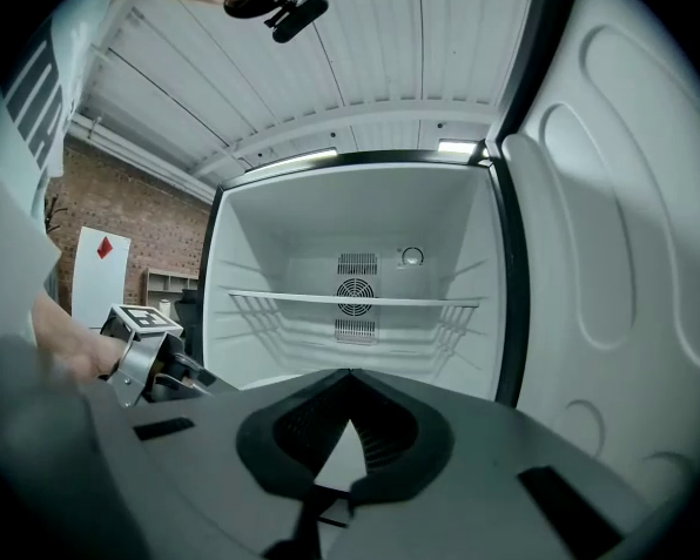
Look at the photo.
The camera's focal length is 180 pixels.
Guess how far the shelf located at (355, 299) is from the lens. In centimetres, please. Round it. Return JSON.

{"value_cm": 22}

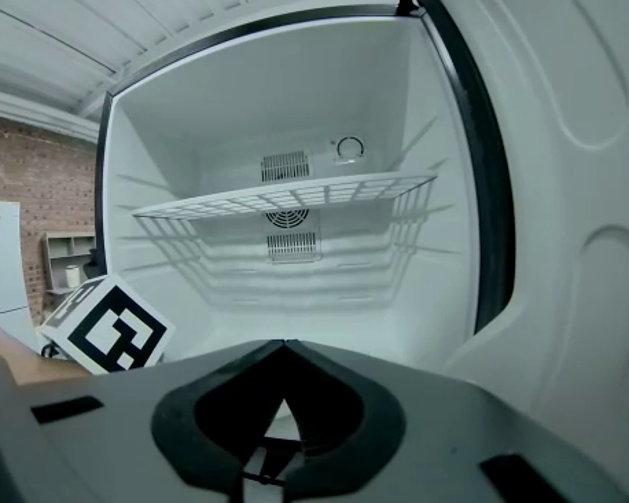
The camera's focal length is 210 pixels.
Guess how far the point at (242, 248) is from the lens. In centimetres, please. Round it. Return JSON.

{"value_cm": 37}

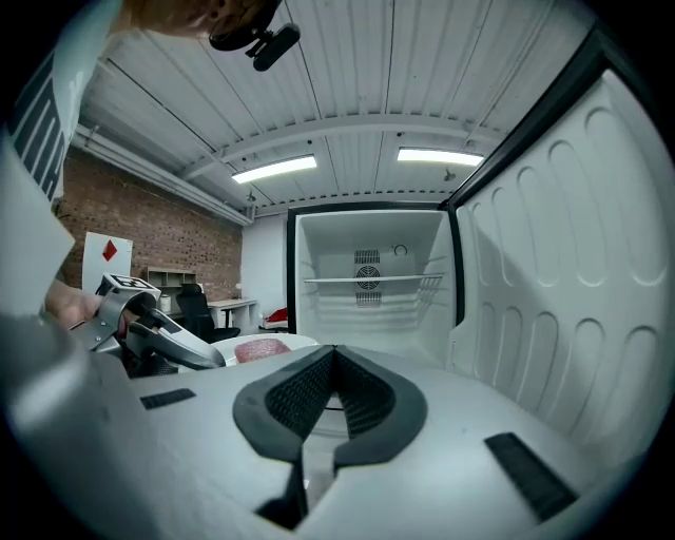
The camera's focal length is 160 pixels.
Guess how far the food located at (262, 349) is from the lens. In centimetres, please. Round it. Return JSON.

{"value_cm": 17}

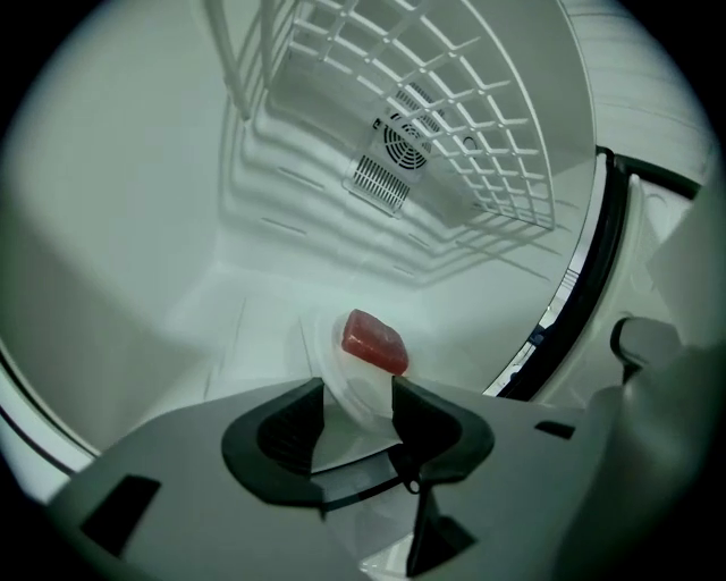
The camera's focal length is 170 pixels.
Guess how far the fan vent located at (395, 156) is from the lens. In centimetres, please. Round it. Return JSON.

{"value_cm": 19}

